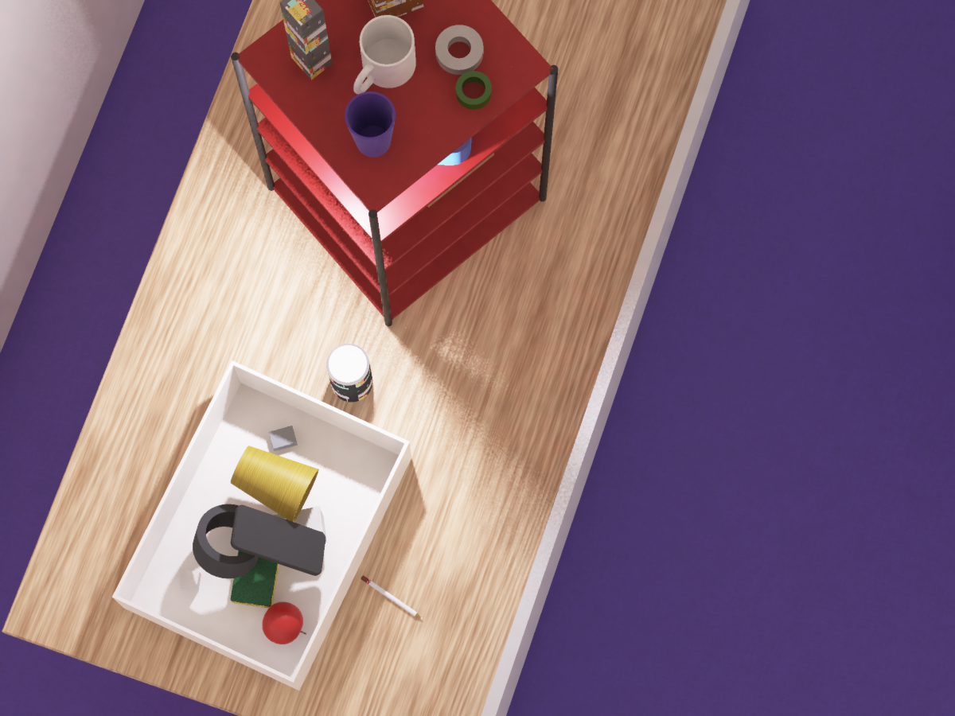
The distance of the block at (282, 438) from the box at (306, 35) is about 0.80m.
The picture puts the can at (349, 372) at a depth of 3.51m.
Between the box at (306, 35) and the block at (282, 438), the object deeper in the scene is the block.
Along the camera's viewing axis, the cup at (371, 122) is 3.13m out.
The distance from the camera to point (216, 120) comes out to 3.74m.
